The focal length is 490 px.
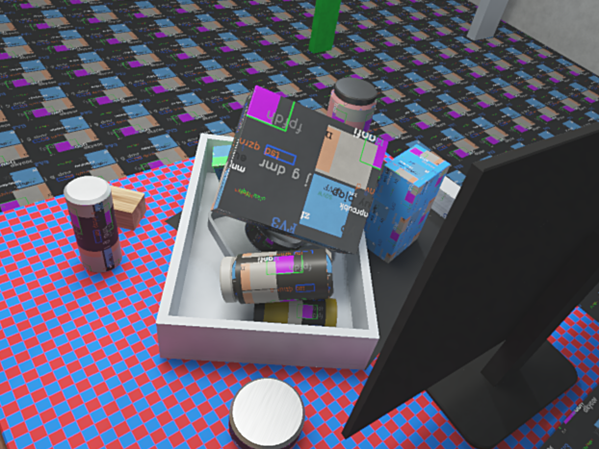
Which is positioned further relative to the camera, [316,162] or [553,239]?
[316,162]

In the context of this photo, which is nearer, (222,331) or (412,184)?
(222,331)

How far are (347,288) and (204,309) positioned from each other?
0.21 metres

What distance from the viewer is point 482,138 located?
2.52 m

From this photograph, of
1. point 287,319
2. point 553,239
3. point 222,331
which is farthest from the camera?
point 287,319

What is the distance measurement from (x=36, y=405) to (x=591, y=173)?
1.930 ft

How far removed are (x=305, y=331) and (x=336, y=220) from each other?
0.15 m

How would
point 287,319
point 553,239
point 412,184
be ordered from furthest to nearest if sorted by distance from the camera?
point 412,184, point 287,319, point 553,239

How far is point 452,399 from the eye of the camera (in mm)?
606

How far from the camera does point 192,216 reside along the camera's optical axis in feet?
2.33

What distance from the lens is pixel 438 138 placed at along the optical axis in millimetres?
2455

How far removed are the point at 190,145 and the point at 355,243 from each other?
63.08 inches

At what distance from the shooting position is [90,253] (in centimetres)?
65.3

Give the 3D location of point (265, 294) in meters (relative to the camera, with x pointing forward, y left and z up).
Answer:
(0.593, 0.041, -0.086)

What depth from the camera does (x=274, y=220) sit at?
61.6cm

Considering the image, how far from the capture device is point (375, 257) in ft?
2.57

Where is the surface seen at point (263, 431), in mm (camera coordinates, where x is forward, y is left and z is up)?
(521, 39, -223)

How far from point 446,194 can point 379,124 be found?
5.528ft

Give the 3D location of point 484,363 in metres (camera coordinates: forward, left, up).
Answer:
(0.652, -0.253, -0.191)

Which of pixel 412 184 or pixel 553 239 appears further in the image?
pixel 412 184

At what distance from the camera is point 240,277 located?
58.9cm

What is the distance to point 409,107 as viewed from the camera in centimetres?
264.5

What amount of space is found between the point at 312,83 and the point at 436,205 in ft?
6.38
